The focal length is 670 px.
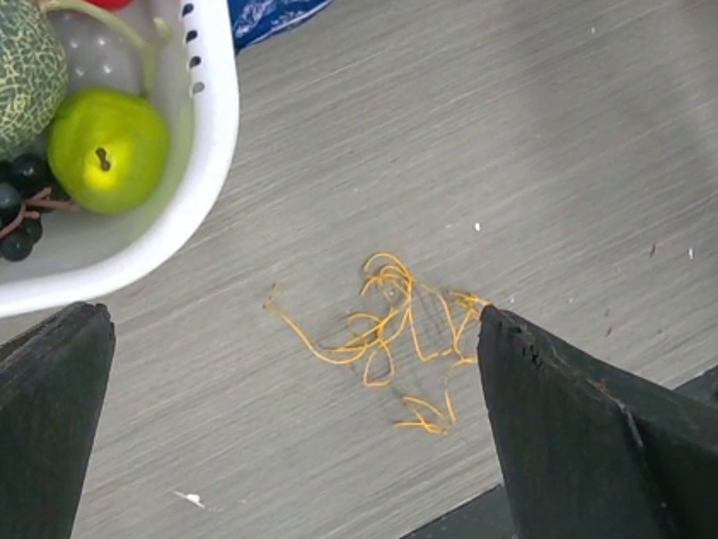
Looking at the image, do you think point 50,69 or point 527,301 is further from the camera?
point 527,301

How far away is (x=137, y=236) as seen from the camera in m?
0.303

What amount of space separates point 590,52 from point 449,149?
0.135 meters

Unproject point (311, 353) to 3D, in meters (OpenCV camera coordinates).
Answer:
(-0.034, 0.059, 0.474)

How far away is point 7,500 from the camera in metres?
0.093

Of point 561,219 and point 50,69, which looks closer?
point 50,69

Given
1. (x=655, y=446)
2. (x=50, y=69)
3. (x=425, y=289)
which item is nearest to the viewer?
(x=655, y=446)

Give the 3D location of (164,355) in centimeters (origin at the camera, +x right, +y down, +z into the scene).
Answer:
(-13.1, 5.8, 44.6)

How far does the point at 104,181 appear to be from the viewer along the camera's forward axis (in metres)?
0.340

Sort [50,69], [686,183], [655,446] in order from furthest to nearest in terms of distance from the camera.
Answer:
[686,183] > [50,69] > [655,446]

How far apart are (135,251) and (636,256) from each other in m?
0.400

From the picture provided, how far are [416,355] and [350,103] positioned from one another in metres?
0.187

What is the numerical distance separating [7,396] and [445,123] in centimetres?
42.4

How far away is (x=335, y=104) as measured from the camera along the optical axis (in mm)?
458

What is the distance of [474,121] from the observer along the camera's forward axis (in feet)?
1.600

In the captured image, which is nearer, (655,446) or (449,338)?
(655,446)

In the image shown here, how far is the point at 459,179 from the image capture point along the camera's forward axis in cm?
49.0

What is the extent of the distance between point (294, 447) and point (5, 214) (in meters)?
0.250

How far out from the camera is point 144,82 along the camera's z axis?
39.1 cm

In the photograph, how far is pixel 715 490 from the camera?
0.222 feet

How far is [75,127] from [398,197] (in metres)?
0.223

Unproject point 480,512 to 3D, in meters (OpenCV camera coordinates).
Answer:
(0.091, 0.184, 0.525)

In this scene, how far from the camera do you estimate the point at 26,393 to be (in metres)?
0.098
